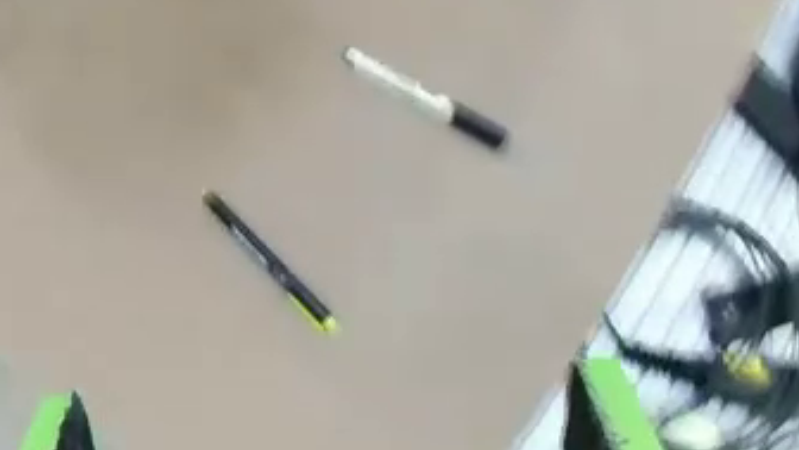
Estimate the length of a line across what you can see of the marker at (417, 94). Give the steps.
Real span ≈ 13.8 cm
Edges: (343, 54), (504, 141)
Apparent span = √((504 − 343)² + (141 − 54)²) = 183 px
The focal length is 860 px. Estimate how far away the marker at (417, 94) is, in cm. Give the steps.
Depth = focal length × real span / apparent span = 860 × 13.8 / 183 = 64.9 cm
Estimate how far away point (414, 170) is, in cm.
62.2
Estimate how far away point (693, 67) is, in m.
0.64
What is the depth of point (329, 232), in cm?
61.0
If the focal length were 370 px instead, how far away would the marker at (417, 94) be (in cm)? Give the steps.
Depth = focal length × real span / apparent span = 370 × 13.8 / 183 = 27.9 cm
